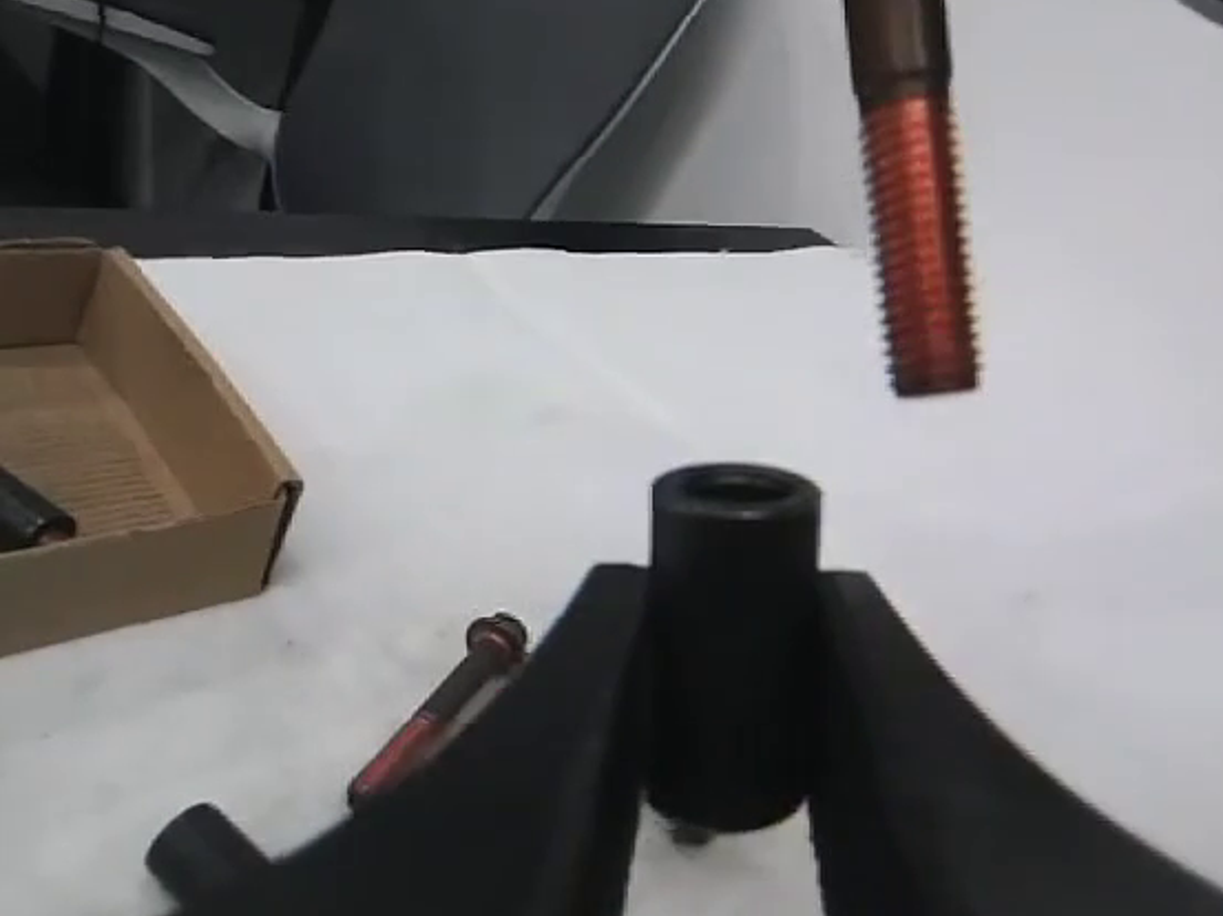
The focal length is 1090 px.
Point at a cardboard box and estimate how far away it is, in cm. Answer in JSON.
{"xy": [166, 547], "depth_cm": 29.6}
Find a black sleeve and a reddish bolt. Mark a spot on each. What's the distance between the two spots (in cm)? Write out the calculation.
Black sleeve: pixel (735, 538), depth ≈ 10.4 cm
Reddish bolt: pixel (912, 206), depth ≈ 10.5 cm
Difference in the image plane ≈ 3.6 cm
Depth difference = 10.5 - 10.4 = 0.1 cm
Straight-line distance = √(difference in the image plane² + depth difference²) = √(3.6² + 0.1²) = 3.6 cm
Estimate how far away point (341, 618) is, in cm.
33.3
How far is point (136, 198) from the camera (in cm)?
178.6
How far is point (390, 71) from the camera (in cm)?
105.1
